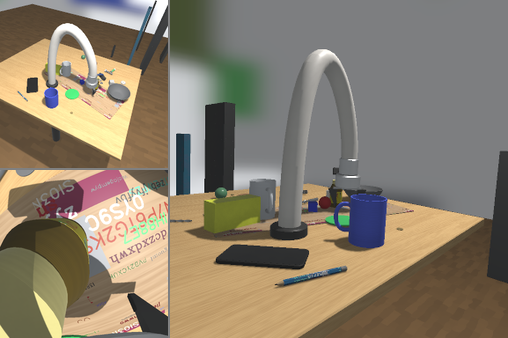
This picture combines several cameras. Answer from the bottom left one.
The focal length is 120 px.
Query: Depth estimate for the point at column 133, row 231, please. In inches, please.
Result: 4.3 in
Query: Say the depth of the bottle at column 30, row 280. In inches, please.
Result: 0.8 in
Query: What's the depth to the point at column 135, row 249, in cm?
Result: 11.5 cm
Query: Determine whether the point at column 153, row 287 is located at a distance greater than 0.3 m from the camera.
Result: nope
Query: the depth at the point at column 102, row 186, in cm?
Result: 9.8 cm
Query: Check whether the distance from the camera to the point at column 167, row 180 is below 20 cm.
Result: yep
